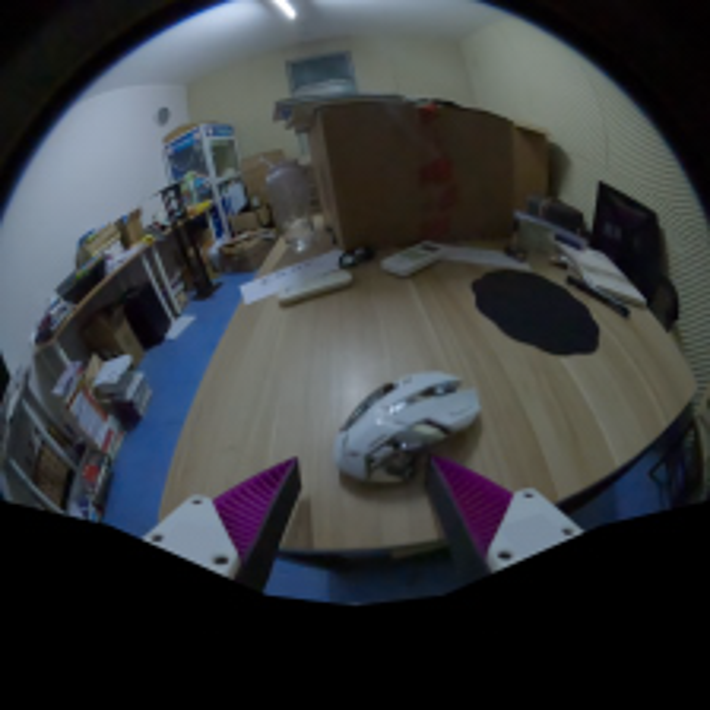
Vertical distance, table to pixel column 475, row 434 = 0.0 cm.
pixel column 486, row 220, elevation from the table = 4.6 cm.
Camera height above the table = 20.2 cm.
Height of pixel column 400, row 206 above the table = 8.7 cm.
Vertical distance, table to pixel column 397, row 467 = 1.9 cm.
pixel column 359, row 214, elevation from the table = 8.0 cm.
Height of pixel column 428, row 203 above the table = 8.9 cm.
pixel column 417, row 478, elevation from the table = 0.0 cm.
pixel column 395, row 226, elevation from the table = 4.8 cm.
